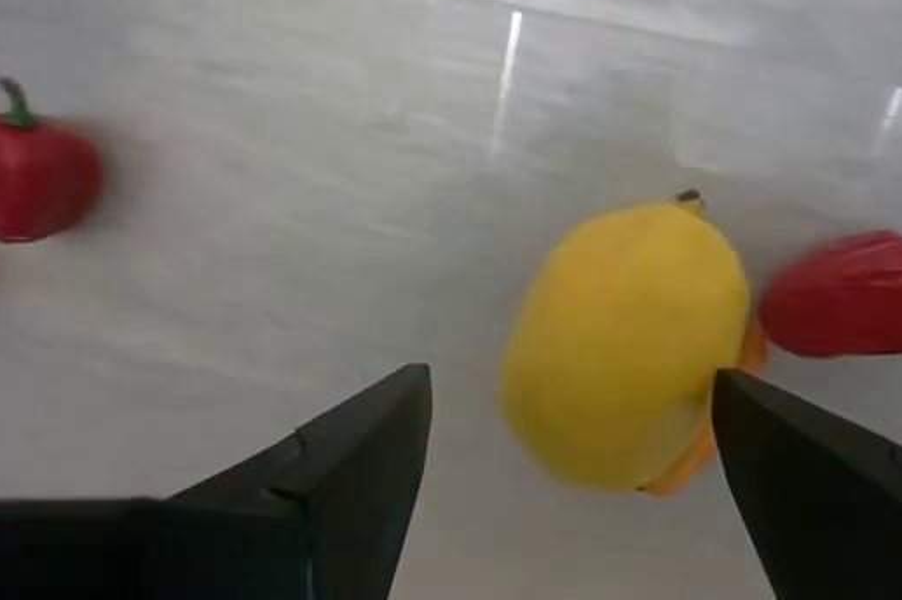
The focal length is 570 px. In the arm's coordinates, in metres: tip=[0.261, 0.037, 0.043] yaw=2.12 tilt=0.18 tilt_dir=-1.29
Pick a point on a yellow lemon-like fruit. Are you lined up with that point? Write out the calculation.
Yellow lemon-like fruit: at (623, 349)
Where the gripper would land: (581, 365)
Error right in the picture: about 0.008 m
Error up in the picture: about 0.004 m
Picture right, in the arm's axes = (cos(yaw), sin(yaw)) = (cos(2.12), sin(2.12)) = (-0.522, 0.853)
Picture up, in the arm's axes = (-sin(yaw), cos(yaw)) = (-0.853, -0.522)
Move = error right * picture right + error up * picture up = 0.008 * (-0.522, 0.853) + 0.004 * (-0.853, -0.522) = (-0.008, 0.005) m
Target = tip + move = (0.261, 0.037) + (-0.008, 0.005) = (0.253, 0.042) m
Distance to move = sqrt((-0.008)^2 + 0.005^2) = 0.009 m
Lined up (within 0.02 m)? 0.009 < 0.02, so yes
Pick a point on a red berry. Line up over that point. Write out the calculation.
Red berry: at (859, 299)
Where the gripper would land: (581, 365)
Error right in the picture: about 0.061 m
Error up in the picture: about 0.010 m
Picture right, in the arm's axes = (cos(yaw), sin(yaw)) = (cos(2.12), sin(2.12)) = (-0.522, 0.853)
Picture up, in the arm's axes = (-sin(yaw), cos(yaw)) = (-0.853, -0.522)
Move = error right * picture right + error up * picture up = 0.061 * (-0.522, 0.853) + 0.010 * (-0.853, -0.522) = (-0.040, 0.047) m
Target = tip + move = (0.261, 0.037) + (-0.040, 0.047) = (0.221, 0.084) m
Distance to move = sqrt((-0.040)^2 + 0.047^2) = 0.062 m
Lined up to begin with (within 0.02 m)? 0.062 >= 0.02, so no
